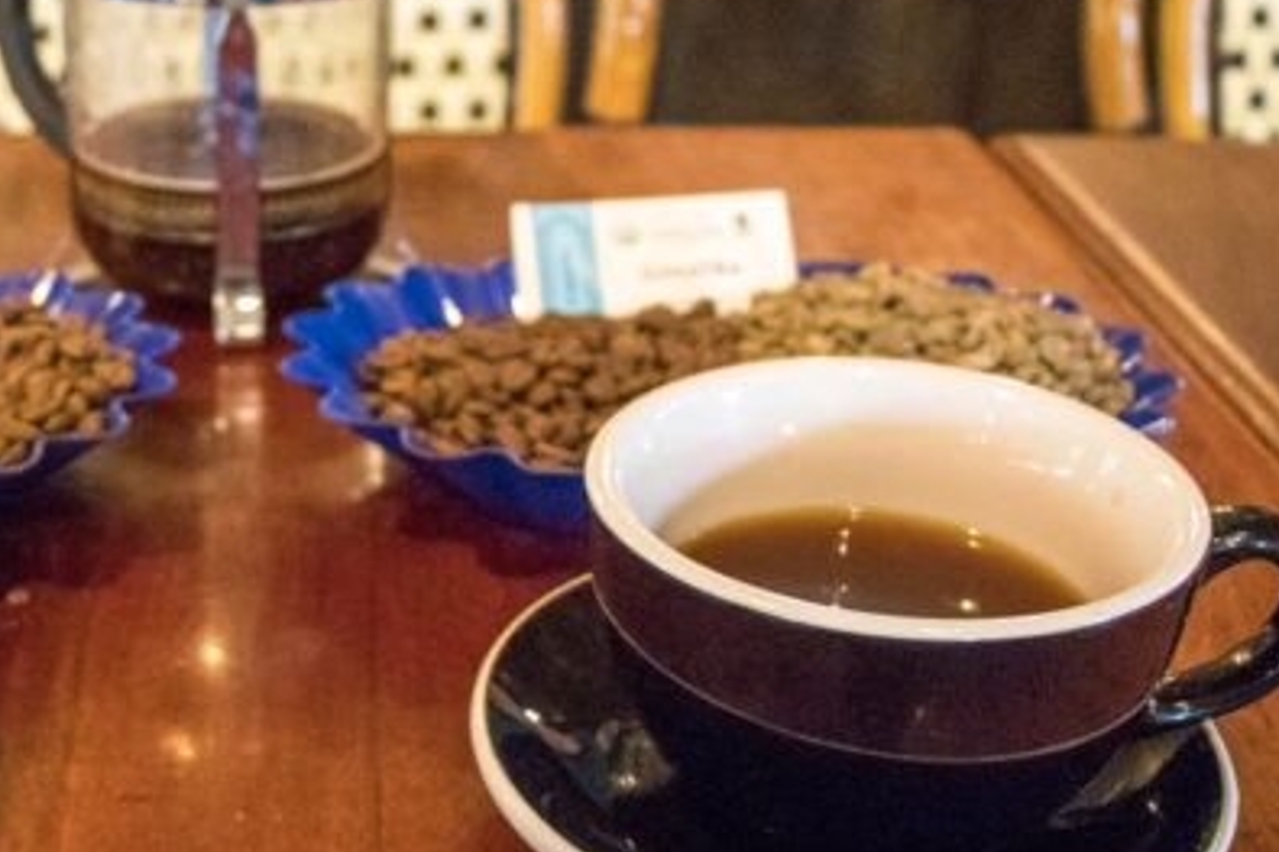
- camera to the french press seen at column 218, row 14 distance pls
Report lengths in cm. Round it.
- approximately 91cm
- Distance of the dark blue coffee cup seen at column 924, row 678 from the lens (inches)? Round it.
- approximately 24in
